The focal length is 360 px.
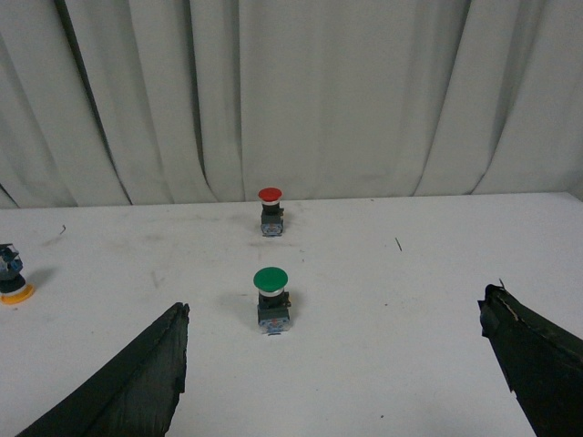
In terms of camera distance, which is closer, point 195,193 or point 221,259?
point 221,259

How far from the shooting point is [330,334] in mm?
424

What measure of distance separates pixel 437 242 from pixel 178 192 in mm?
472

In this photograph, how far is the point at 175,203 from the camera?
71.0cm

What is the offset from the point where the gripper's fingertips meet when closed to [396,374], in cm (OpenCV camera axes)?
(10.1, 13.6, 27.6)

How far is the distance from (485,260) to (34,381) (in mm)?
592

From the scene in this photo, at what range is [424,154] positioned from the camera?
25.71 inches

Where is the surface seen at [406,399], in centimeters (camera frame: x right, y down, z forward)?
(11.2, 17.3, 35.3)

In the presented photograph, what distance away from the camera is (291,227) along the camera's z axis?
0.627 metres

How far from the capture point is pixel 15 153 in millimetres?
645

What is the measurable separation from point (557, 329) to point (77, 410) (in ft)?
0.325

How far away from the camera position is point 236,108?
593 mm

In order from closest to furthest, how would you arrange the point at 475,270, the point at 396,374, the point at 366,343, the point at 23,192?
the point at 396,374, the point at 366,343, the point at 475,270, the point at 23,192

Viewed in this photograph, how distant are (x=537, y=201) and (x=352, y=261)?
0.411m

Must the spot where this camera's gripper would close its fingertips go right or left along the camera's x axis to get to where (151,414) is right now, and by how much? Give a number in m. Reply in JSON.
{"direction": "left", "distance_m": 0.039}

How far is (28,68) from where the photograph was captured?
546mm

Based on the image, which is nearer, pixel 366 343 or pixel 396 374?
pixel 396 374

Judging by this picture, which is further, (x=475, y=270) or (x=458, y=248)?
(x=458, y=248)

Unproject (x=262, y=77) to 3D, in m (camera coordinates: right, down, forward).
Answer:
(-0.045, -0.224, 0.558)

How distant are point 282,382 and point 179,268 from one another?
24.9 cm

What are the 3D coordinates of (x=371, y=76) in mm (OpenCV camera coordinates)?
(123, -230, 565)

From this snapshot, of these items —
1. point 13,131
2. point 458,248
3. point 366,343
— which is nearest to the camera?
point 366,343

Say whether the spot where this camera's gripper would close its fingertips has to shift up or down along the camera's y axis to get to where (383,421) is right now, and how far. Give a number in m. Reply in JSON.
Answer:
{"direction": "down", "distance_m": 0.163}

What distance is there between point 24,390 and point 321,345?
316mm

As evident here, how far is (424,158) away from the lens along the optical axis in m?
0.658

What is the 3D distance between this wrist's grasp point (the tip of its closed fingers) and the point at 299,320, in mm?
357

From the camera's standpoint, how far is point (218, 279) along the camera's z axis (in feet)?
1.688
